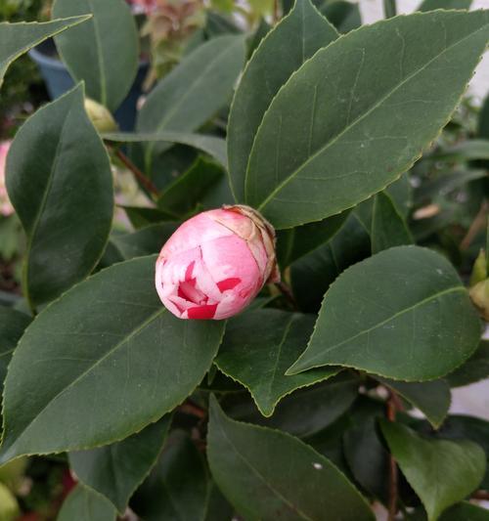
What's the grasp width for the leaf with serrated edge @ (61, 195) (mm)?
Probably around 33mm.
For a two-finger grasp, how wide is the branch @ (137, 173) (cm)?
It measures about 0.3cm.
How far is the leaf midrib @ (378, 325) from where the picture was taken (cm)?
The depth is 25.8cm.
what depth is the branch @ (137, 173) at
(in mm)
Maybe 380mm.
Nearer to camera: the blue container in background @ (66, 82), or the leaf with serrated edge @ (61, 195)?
The leaf with serrated edge, by the look of it.
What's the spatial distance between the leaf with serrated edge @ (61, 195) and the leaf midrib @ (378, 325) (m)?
roughly 0.113m
